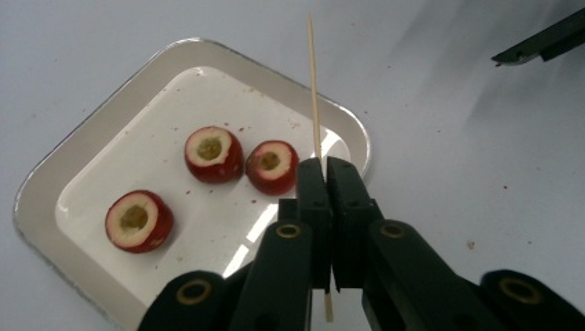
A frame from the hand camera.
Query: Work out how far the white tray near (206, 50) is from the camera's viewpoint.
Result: Maybe 19.7 cm.
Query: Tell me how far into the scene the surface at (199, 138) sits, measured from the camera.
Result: 16.0 cm, roughly.
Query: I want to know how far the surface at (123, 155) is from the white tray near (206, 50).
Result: Somewhere around 8.5 cm.
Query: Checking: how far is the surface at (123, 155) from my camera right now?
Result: Around 18.0 cm.
